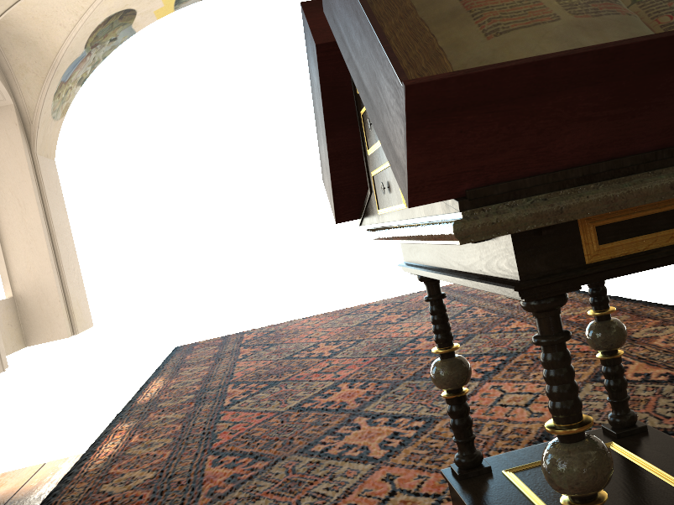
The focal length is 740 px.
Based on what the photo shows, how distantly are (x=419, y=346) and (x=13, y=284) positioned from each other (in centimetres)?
1275

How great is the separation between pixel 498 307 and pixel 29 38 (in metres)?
12.5

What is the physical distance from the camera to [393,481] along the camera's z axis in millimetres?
3379

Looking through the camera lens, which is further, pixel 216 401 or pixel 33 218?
pixel 33 218

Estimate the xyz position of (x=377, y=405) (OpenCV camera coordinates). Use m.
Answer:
(0.26, 0.99, 4.79)

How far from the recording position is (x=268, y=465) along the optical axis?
4060 millimetres

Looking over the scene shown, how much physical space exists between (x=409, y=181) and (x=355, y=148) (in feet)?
4.33

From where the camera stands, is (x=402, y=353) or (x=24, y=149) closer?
(x=402, y=353)

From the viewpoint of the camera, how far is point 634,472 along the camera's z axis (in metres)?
2.45

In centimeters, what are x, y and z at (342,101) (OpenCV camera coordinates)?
(2, -50, 249)

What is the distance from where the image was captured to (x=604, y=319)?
281 centimetres

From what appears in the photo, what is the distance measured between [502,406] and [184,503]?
1.79 m

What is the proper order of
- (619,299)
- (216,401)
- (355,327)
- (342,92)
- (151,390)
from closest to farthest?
1. (342,92)
2. (216,401)
3. (619,299)
4. (151,390)
5. (355,327)

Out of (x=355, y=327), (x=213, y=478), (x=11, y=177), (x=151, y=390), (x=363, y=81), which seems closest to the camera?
(x=363, y=81)

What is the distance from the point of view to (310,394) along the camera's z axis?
18.2ft

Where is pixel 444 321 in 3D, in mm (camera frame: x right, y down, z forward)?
(401, 258, 2752)

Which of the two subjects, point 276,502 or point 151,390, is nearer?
point 276,502

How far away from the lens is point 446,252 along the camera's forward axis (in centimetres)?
213

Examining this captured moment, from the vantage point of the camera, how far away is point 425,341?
6.69 m

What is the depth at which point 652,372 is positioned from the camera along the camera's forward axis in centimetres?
414

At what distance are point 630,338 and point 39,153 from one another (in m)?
15.4

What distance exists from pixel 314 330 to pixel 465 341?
308 cm

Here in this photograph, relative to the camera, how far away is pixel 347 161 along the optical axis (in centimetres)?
269
